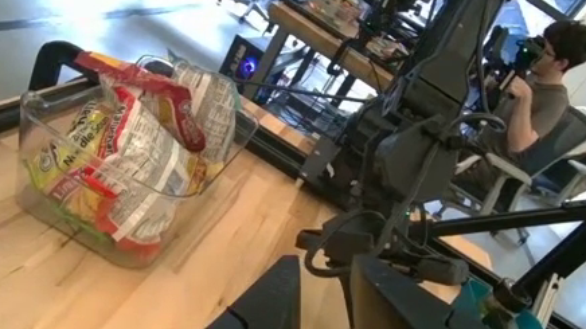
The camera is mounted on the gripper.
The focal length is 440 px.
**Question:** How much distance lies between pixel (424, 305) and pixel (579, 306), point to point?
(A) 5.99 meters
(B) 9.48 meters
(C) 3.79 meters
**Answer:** (C)

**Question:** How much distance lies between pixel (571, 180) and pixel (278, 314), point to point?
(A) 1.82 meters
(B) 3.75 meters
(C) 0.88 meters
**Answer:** (B)

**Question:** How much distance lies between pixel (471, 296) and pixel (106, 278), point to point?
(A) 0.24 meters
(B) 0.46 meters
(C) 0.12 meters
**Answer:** (B)

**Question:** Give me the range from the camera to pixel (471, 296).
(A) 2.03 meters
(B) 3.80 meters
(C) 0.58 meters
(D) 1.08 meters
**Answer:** (C)

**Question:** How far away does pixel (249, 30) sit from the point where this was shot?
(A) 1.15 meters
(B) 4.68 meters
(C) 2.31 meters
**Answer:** (B)

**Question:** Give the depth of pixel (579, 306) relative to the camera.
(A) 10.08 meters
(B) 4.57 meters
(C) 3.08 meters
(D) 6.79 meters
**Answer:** (C)

